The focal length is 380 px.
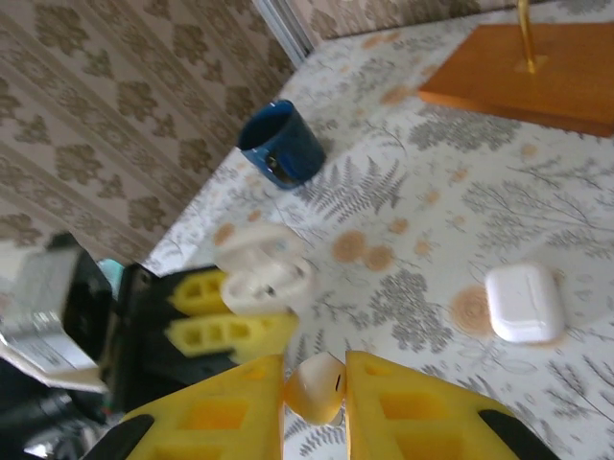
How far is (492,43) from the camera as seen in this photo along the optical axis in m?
0.431

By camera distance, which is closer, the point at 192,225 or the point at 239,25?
the point at 192,225

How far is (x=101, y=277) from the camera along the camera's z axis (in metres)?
0.181

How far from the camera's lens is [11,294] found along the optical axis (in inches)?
5.81

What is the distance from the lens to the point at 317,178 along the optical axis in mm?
495

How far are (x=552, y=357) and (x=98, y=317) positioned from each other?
273 mm

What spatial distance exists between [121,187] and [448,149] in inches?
21.06

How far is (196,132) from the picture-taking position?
71.0cm

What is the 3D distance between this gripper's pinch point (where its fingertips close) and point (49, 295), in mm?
116

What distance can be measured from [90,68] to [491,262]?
2.047 feet

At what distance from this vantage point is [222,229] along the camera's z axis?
1.803 ft

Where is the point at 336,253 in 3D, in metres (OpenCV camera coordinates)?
(0.028, 0.025, 0.402)

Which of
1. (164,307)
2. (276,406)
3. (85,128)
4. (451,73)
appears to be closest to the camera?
(276,406)

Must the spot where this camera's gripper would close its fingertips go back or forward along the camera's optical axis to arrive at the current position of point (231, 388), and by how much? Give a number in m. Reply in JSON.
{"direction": "back", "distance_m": 0.020}

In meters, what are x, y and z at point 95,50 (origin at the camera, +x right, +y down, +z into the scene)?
(-0.332, -0.278, 0.574)

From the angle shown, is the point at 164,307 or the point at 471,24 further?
the point at 471,24

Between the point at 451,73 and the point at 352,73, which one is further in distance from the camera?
the point at 352,73

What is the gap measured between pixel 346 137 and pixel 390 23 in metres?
0.266

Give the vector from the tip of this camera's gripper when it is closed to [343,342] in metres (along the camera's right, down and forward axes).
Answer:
(0.029, 0.066, 0.243)

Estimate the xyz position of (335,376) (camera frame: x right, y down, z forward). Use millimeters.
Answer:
(6, 34, 87)

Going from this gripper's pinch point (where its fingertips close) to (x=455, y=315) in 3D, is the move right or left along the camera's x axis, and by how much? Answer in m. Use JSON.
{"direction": "right", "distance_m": 0.114}

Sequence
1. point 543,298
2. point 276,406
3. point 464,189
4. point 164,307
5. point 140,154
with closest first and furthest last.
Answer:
point 276,406, point 164,307, point 543,298, point 464,189, point 140,154

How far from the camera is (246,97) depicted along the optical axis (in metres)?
0.758

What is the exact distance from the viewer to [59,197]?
590 millimetres

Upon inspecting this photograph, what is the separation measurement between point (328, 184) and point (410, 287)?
0.191 meters

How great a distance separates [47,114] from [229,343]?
0.559 metres

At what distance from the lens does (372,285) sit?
0.355 m
